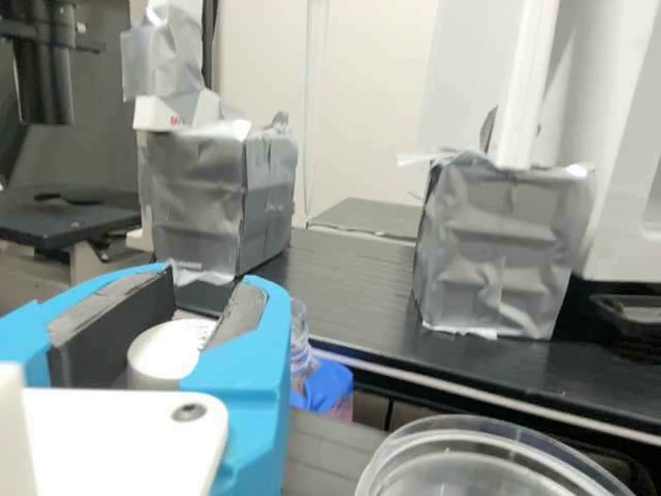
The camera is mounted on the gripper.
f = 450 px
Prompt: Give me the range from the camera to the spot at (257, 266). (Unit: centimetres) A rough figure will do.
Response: That's 40 cm.

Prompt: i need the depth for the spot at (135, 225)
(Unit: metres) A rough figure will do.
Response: 0.43 m or so.

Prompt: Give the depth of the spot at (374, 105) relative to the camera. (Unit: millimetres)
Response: It's 1058 mm away.

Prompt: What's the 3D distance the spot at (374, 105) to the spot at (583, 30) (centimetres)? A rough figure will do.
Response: Roughly 77 cm.

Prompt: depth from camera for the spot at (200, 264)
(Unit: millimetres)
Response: 372 mm.

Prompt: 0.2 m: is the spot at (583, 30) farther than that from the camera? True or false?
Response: true

